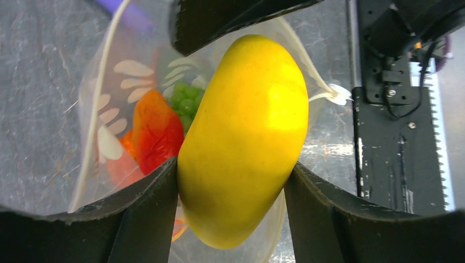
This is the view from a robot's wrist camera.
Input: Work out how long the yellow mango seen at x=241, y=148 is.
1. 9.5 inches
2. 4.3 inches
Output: 2
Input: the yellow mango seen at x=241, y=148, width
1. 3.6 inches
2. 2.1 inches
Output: 2
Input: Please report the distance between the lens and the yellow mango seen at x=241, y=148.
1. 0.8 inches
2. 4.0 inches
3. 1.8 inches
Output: 2
